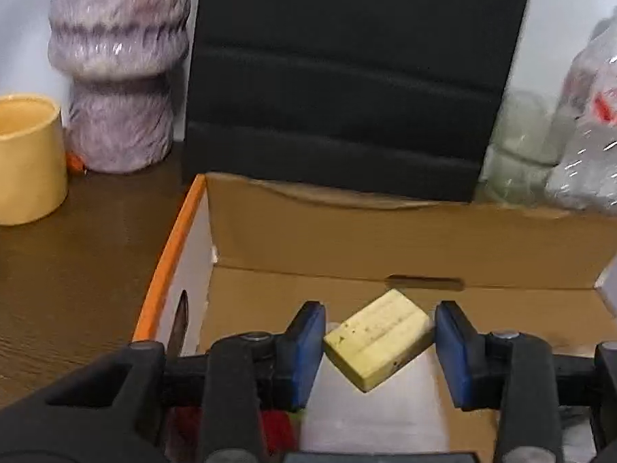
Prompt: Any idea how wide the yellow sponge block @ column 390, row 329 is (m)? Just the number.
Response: 0.020

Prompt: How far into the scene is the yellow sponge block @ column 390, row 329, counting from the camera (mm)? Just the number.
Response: 136

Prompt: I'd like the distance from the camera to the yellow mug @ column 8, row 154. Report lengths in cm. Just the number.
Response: 30.0

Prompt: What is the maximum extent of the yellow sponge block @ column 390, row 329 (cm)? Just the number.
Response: 2.8

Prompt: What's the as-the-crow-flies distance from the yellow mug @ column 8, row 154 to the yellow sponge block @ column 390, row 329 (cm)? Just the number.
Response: 32.8

